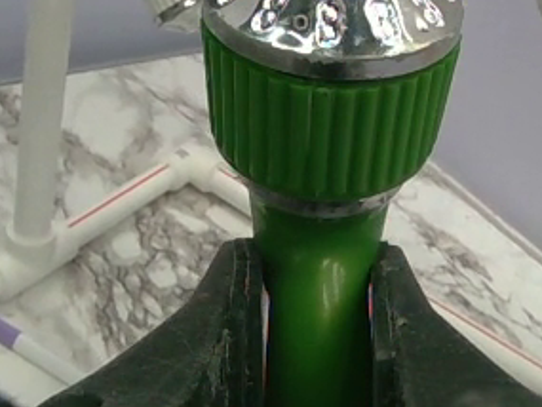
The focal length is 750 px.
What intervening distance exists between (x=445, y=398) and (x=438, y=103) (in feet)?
0.153

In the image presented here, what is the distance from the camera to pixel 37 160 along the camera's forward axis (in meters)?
0.504

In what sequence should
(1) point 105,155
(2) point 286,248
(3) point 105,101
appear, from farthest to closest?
(3) point 105,101 → (1) point 105,155 → (2) point 286,248

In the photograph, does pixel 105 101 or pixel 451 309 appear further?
pixel 105 101

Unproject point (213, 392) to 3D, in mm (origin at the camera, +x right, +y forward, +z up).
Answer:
(-6, 89, -22)

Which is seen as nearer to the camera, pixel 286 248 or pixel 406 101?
pixel 406 101

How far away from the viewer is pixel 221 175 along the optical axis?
2.332 ft

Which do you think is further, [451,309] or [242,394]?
[451,309]

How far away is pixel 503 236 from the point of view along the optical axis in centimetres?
75.3

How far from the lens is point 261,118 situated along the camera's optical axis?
4.06 inches

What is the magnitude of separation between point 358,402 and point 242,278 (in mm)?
28

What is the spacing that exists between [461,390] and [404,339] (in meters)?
0.017

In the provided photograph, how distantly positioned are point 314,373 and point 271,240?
0.89 inches

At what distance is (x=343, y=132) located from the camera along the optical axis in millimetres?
101

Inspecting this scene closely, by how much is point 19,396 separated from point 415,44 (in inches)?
18.54

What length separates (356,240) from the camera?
0.395 ft

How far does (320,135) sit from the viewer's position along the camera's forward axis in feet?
0.333

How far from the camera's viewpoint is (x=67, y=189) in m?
0.665

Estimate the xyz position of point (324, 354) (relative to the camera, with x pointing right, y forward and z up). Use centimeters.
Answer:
(0.9, 12.1, -2.4)

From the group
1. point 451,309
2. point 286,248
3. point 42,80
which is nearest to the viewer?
point 286,248

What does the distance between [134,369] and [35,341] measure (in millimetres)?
482

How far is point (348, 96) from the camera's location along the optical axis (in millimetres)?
97

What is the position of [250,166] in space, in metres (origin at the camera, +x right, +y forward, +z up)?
(-0.003, 0.111, 0.006)
